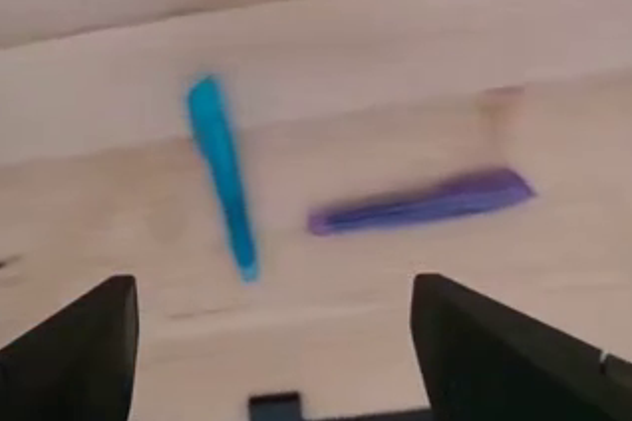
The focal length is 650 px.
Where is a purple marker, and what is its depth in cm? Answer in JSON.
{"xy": [491, 189], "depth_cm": 25.6}
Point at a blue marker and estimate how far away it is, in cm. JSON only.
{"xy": [205, 100], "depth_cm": 24.9}
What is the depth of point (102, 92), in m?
0.255
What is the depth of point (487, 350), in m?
0.081
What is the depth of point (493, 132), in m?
0.251
